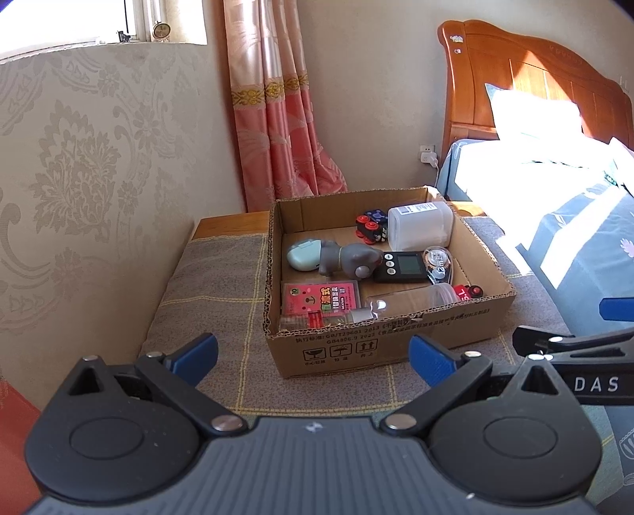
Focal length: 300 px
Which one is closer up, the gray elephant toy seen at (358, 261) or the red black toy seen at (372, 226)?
The gray elephant toy.
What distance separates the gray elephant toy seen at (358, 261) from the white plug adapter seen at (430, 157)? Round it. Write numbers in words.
One hundred thirty-seven centimetres.
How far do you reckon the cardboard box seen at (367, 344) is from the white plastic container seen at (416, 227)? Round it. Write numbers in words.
Nineteen centimetres.
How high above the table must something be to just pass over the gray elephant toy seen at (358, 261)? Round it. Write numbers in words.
Seven centimetres.
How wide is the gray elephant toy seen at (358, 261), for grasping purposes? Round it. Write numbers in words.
Four centimetres.
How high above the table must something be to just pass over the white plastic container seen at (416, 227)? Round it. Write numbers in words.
Eight centimetres.
